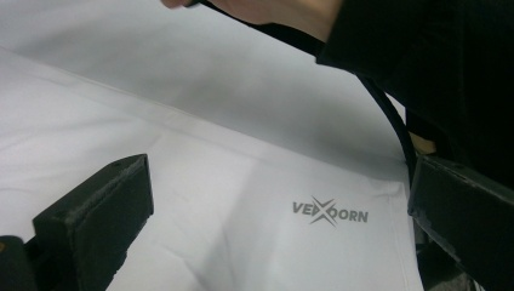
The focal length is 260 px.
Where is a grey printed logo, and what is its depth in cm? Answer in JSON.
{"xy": [324, 211], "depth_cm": 21.2}
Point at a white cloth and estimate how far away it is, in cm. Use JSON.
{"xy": [230, 237], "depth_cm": 17.6}
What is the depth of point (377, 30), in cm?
18.1
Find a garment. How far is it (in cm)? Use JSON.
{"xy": [430, 46], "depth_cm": 18.6}
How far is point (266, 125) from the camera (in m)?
0.26
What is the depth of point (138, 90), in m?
0.23
